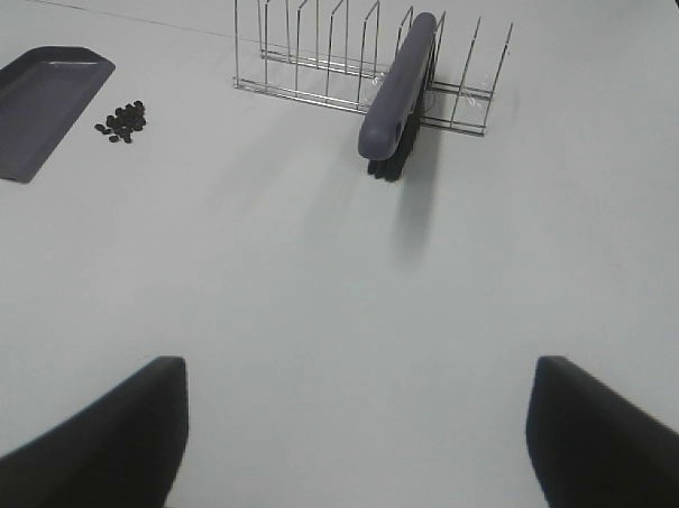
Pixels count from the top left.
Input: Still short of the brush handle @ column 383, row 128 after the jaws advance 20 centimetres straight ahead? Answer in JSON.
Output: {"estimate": true}
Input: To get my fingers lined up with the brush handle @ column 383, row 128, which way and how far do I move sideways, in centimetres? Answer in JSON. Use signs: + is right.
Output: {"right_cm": 2.3}
